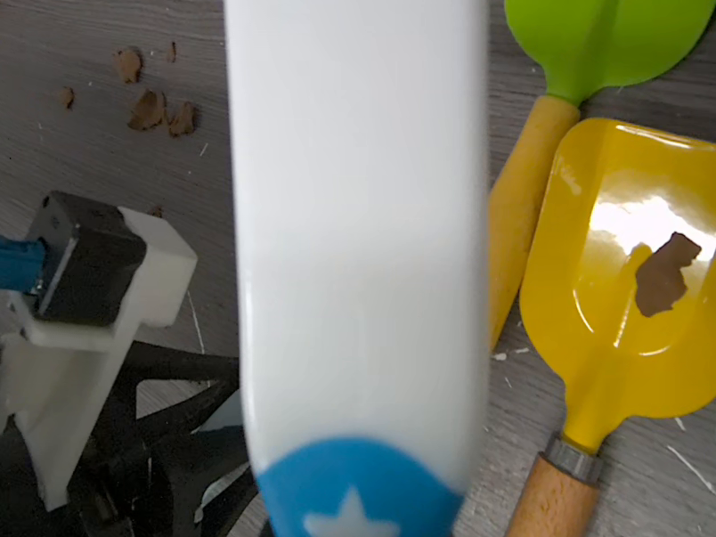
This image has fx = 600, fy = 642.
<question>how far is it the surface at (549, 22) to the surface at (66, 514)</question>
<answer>9.4 in</answer>
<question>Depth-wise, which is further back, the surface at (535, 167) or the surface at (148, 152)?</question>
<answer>the surface at (148, 152)</answer>
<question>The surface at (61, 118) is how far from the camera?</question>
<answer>16.8 in</answer>
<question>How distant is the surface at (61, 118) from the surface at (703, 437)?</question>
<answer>16.8 in</answer>
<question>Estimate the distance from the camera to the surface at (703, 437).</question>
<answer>7.8 in</answer>
